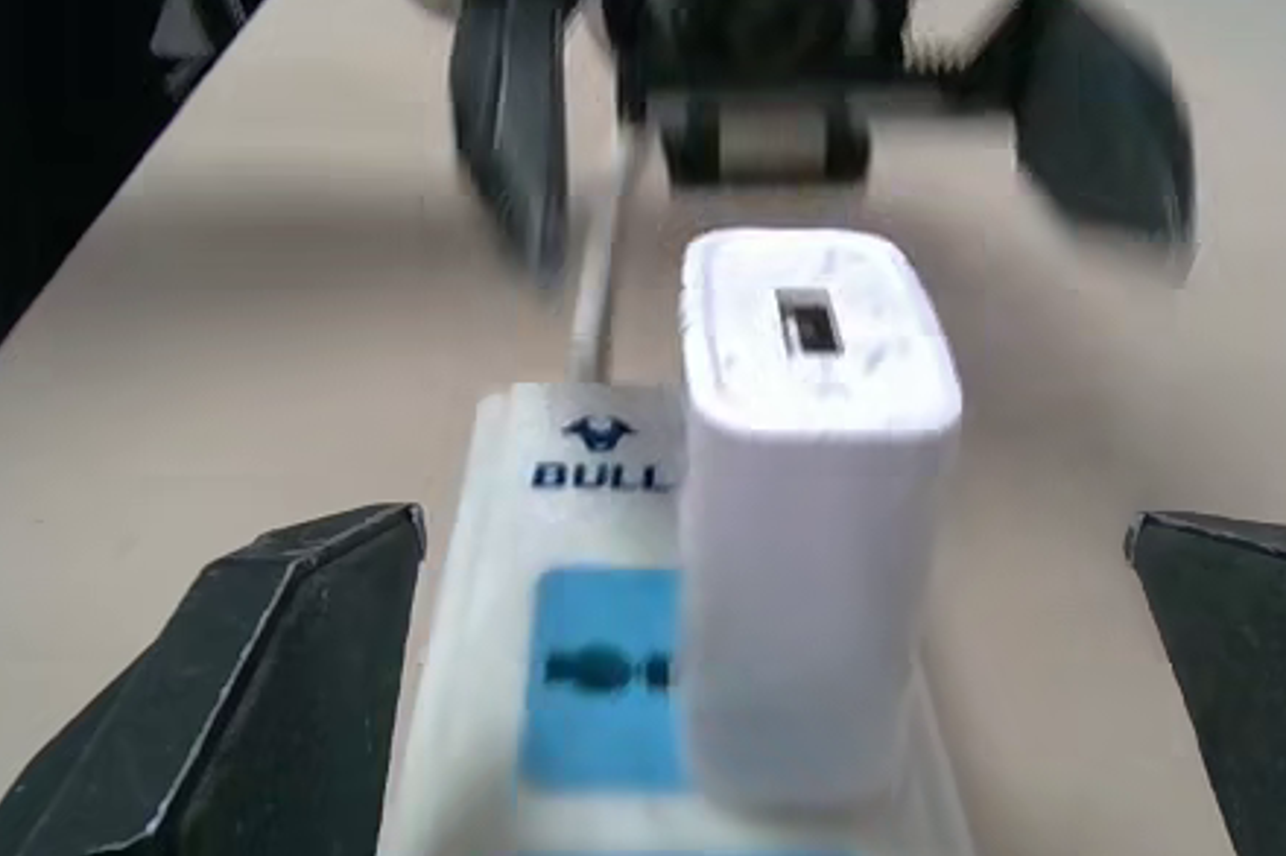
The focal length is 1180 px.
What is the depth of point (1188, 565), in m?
0.095
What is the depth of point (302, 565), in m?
0.078
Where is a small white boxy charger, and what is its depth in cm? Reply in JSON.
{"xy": [825, 401], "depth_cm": 10.2}
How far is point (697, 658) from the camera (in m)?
0.116
